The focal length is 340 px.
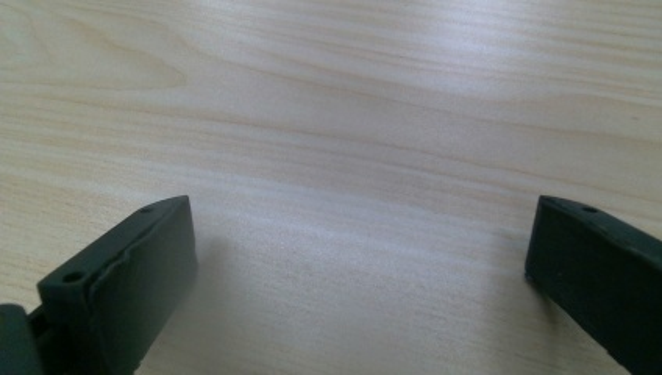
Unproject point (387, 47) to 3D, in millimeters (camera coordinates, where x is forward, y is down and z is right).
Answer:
(145, -60, 25)

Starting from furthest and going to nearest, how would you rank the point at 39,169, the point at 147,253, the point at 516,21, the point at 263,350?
the point at 516,21
the point at 39,169
the point at 263,350
the point at 147,253

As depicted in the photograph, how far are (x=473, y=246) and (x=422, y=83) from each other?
2.66 inches

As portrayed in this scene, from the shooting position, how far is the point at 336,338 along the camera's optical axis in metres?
0.10

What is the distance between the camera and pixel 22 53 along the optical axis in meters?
0.14

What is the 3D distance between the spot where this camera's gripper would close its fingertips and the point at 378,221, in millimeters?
8

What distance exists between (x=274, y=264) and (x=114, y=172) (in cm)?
6.8

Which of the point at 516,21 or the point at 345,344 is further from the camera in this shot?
the point at 516,21

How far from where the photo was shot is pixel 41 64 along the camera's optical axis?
0.14 meters

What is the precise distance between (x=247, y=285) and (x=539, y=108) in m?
0.13

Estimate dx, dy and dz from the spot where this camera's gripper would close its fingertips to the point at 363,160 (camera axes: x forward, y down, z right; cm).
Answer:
(1.1, -1.8, 0.3)

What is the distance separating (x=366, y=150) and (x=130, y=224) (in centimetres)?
8.0

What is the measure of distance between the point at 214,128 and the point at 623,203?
5.87 inches

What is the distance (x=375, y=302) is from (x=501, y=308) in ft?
0.13

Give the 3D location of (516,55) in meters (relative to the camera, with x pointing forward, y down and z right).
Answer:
(0.143, -0.057, 0.079)

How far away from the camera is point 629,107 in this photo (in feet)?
0.44

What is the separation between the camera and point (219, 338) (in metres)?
0.10

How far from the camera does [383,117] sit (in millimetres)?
131

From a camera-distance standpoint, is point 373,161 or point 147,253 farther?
point 373,161

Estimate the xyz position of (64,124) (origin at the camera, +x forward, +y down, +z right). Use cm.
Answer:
(12.9, -2.5, -10.1)

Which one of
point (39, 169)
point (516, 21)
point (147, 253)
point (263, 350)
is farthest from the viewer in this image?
point (516, 21)

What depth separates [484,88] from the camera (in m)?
0.14

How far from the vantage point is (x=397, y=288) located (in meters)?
0.11

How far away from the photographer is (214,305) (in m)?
0.10

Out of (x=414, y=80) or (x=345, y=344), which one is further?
(x=414, y=80)

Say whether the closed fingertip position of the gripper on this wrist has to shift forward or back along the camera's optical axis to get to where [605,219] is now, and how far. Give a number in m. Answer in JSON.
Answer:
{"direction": "back", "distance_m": 0.041}

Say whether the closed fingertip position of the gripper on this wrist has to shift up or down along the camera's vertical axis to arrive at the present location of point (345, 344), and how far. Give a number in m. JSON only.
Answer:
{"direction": "down", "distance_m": 0.038}
